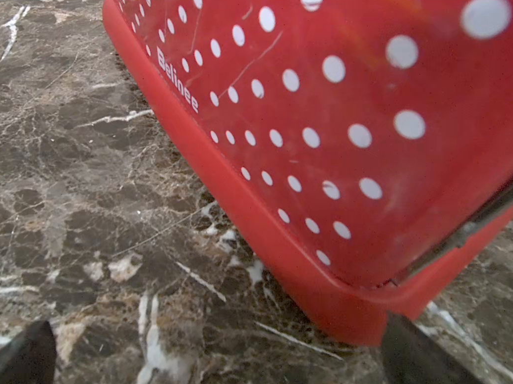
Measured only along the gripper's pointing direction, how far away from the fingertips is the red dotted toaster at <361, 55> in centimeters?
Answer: 1.2 centimetres
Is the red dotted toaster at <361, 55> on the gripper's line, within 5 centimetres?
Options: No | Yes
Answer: No
